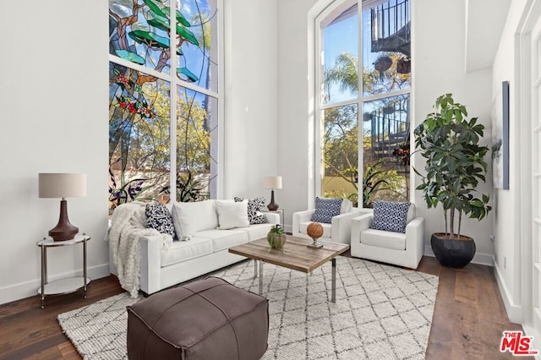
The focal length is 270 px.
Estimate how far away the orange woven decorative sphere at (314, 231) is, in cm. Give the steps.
Edge pixels: (315, 222), (315, 240)
True size ≈ 18.6 cm
Apparent size = 240 − 222 = 18 px
Depth = focal length × true size ÷ apparent size = 270 × 18.6 ÷ 18 = 279.0 cm
